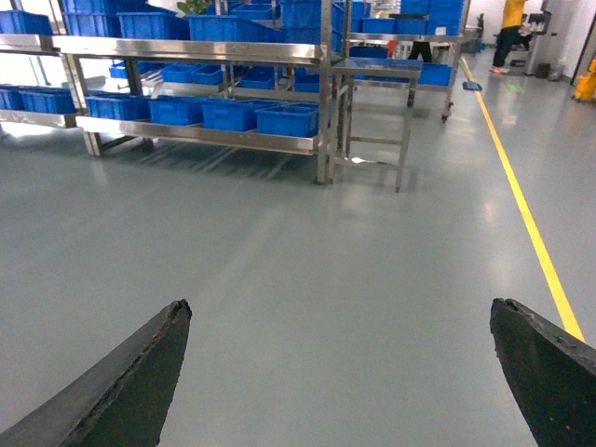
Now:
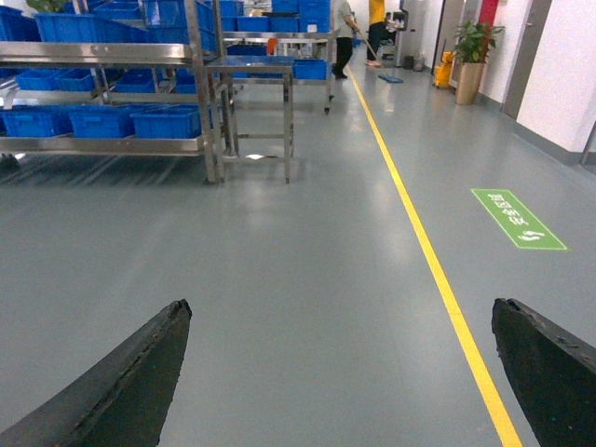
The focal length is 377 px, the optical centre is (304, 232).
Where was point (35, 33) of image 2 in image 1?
[187, 33]
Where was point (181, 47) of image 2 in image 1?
[311, 47]
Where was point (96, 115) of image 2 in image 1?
[224, 109]
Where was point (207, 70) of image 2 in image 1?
[332, 71]
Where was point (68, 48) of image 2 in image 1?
[209, 46]
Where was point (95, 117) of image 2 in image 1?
[223, 111]
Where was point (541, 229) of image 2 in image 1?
out of view
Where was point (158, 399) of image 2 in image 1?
on the gripper
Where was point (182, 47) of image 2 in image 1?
[313, 47]
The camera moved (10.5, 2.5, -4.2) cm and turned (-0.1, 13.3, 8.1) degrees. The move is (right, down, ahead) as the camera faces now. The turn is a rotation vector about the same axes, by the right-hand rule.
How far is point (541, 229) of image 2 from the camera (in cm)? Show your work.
Match in image 1: out of view, so can't triangulate
Depth ≈ 215.2 cm
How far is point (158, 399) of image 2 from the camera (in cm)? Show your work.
Match in image 1: it moves with the camera, so can't triangulate
Depth ≈ 8.4 cm
